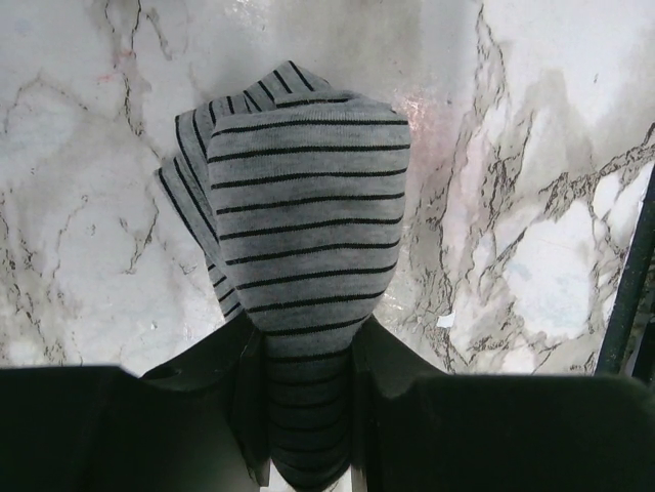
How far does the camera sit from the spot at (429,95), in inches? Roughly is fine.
The camera is 6 inches from the spot at (429,95).
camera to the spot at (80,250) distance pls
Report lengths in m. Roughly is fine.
0.14 meters from the camera.
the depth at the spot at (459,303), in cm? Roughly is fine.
Roughly 16 centimeters from the viewpoint.
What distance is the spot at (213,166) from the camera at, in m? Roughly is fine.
0.10 meters or so.
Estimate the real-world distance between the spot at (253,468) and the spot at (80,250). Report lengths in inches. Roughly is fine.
My estimate is 4 inches.
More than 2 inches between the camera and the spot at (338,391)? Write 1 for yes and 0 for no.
1
